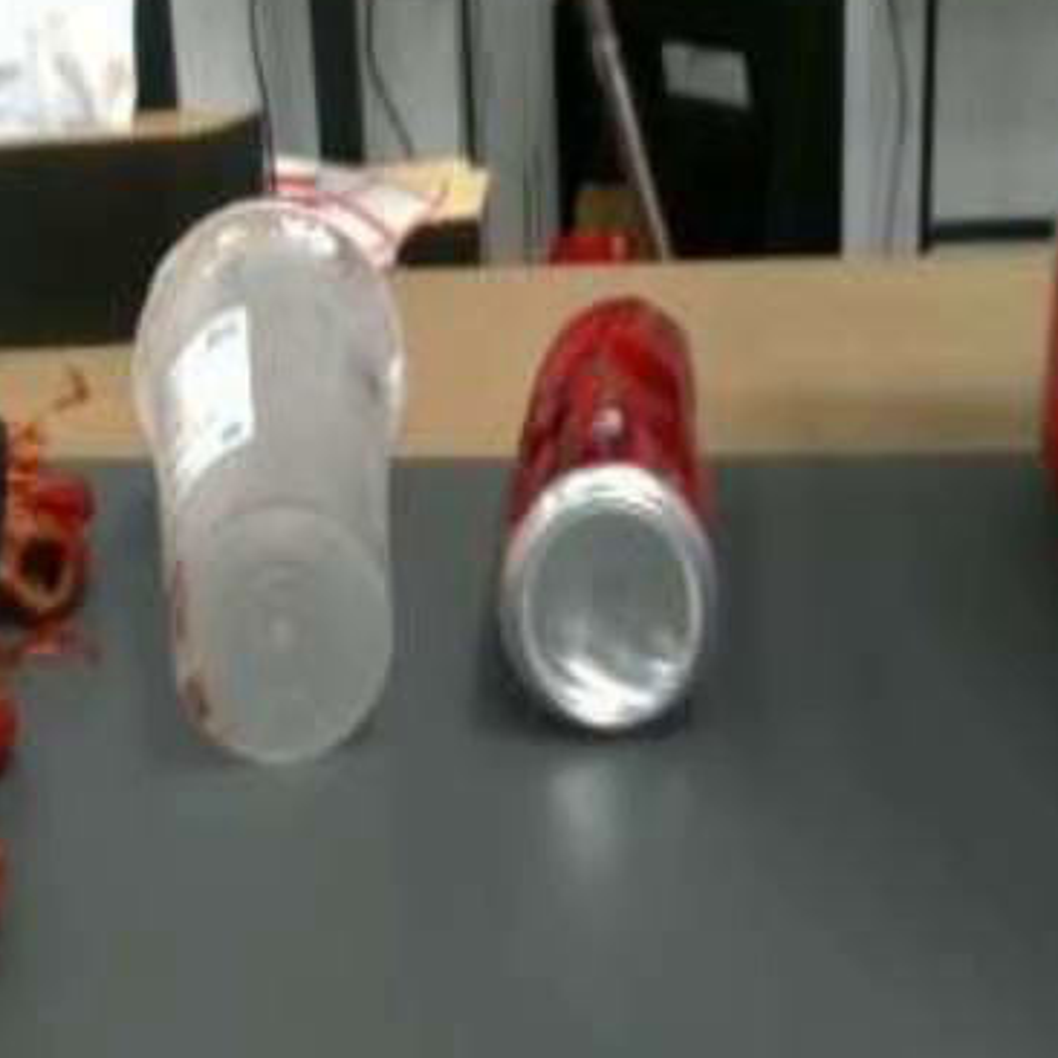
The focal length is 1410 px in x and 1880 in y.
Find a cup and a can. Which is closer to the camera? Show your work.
Cup: pixel (267, 336), depth: about 42.4 cm
Can: pixel (614, 495), depth: about 36.8 cm
Comparison: 36.8 < 42.4
Answer: can
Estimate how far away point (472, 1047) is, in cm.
29.2
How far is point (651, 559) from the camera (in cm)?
37.3
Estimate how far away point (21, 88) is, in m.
0.73
